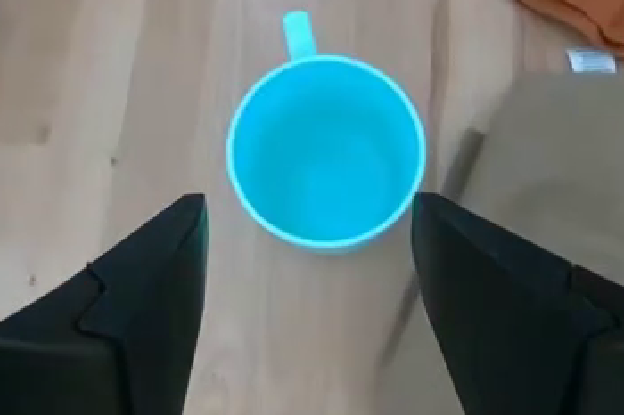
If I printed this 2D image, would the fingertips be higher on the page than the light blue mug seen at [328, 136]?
No.

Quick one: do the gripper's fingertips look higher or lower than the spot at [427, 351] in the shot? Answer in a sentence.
In the shot, the gripper's fingertips appear higher than the spot at [427, 351].

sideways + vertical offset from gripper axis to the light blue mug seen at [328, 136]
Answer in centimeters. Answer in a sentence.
Move the gripper 2.9 cm to the right and 6.4 cm down.

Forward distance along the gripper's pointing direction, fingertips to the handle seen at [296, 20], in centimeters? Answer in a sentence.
In the gripper's forward direction, the gap from the tips to the handle seen at [296, 20] measures 18.6 cm.

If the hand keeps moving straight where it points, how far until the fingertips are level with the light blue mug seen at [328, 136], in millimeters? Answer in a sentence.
The forward offset of the light blue mug seen at [328, 136] from the gripper's fingertips along the gripper's axis is 212 mm.

